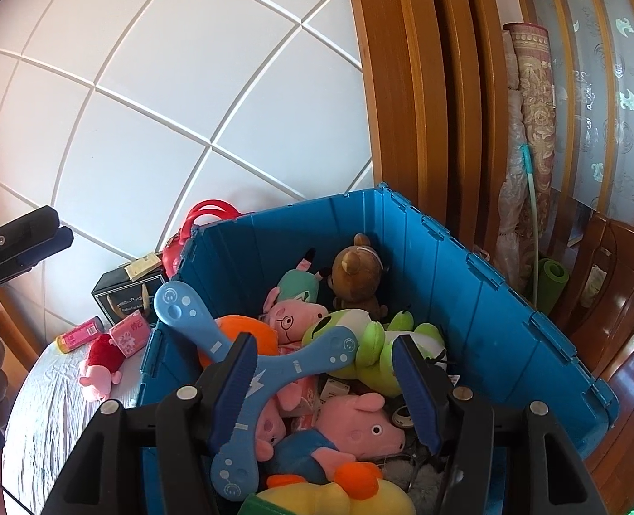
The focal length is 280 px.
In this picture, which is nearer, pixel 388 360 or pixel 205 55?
pixel 388 360

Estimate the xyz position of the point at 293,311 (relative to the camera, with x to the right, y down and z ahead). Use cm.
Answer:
(-3.9, 8.9, 45.8)

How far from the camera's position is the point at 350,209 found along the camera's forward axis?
576 mm

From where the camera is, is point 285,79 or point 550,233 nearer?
point 285,79

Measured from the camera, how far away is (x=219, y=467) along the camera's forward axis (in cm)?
22.7

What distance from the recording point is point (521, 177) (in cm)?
78.8

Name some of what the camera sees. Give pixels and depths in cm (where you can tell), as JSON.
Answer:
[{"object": "blue plastic crate", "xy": [504, 305], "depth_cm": 24.3}, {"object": "green frog", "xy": [382, 346], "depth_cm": 31.9}, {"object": "rolled rug", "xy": [531, 142], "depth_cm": 74.2}, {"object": "blue three-armed boomerang", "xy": [278, 364], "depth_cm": 29.9}, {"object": "pink can", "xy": [79, 332]}, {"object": "brown bear", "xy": [359, 273], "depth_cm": 50.5}]

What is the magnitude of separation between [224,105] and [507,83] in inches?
34.53

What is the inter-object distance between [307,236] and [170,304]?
0.345 metres

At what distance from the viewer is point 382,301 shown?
2.013 ft

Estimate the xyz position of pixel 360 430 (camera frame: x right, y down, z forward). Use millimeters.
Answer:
(53, 210, 288)

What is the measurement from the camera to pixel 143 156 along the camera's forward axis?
0.621 metres

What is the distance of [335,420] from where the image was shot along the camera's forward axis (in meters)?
0.305

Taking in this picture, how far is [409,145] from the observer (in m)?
0.698

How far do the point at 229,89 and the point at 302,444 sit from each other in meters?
0.774

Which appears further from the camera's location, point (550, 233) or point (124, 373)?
point (550, 233)

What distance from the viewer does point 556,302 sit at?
0.921m

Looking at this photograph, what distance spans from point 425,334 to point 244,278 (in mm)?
396
